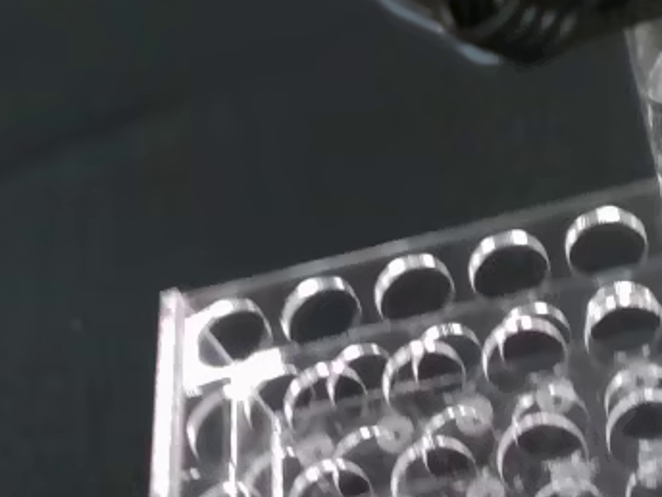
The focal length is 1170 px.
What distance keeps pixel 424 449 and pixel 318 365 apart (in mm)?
39

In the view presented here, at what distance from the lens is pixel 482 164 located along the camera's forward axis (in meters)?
0.40

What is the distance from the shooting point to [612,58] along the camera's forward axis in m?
0.41

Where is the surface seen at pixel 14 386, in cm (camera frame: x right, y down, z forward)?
(-10.5, 4.6, 41.0)

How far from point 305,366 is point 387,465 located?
37mm

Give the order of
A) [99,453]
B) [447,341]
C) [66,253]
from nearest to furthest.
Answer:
[447,341] → [99,453] → [66,253]

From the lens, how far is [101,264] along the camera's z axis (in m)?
0.43

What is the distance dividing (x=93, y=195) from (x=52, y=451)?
103mm

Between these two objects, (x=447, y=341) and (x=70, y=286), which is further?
(x=70, y=286)

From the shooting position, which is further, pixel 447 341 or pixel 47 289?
pixel 47 289

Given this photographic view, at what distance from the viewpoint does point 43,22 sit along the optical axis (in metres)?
0.52

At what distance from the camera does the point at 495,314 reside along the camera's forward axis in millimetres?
311

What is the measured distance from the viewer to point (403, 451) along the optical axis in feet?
0.98

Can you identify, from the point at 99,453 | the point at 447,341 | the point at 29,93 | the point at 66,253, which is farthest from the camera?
the point at 29,93

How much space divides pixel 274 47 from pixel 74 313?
129 mm

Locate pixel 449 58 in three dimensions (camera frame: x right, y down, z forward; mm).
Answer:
(44, -71, 431)

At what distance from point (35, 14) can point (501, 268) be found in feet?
0.88

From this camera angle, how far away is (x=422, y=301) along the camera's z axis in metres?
0.36

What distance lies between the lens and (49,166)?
1.529 feet

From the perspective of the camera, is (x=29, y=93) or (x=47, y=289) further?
(x=29, y=93)

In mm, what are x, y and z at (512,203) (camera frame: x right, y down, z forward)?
(60, -15, 385)

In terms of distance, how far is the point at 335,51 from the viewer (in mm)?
453
